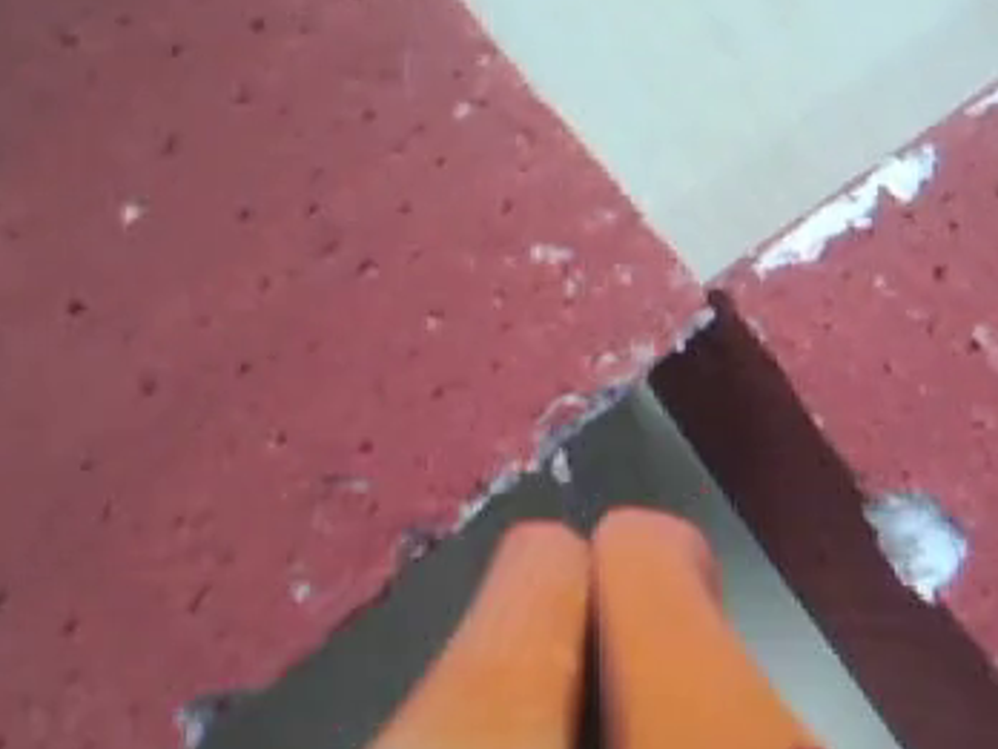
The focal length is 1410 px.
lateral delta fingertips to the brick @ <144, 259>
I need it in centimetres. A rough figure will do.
5 centimetres left

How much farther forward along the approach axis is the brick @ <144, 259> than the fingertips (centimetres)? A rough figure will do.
5 centimetres

